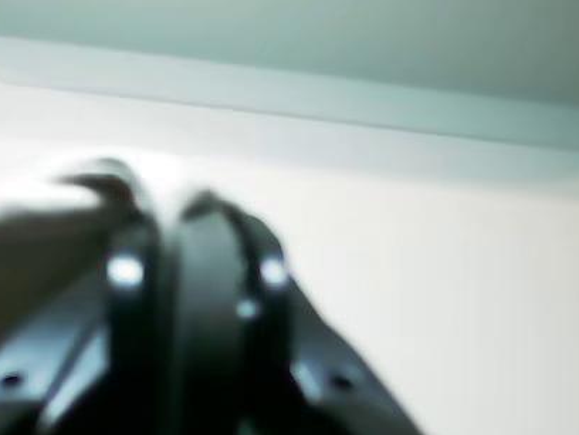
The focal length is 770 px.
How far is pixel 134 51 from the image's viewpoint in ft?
2.106

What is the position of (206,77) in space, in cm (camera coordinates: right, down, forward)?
(-6.9, -11.0, 63.3)

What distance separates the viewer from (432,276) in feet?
1.719

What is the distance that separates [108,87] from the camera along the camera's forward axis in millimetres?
600

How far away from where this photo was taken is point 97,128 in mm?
563

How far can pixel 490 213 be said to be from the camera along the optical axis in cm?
58.3

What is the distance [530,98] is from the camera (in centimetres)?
70.5

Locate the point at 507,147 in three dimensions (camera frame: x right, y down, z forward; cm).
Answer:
(16.6, -5.2, 64.6)

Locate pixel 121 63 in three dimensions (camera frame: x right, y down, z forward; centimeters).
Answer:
(-13.7, -12.3, 62.7)

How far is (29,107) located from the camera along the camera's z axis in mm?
563

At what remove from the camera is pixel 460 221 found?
1.874 ft

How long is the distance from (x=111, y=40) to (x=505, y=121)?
327 mm

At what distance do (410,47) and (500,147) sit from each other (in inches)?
4.20

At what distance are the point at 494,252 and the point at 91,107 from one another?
308 mm

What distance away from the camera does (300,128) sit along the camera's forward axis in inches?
24.01
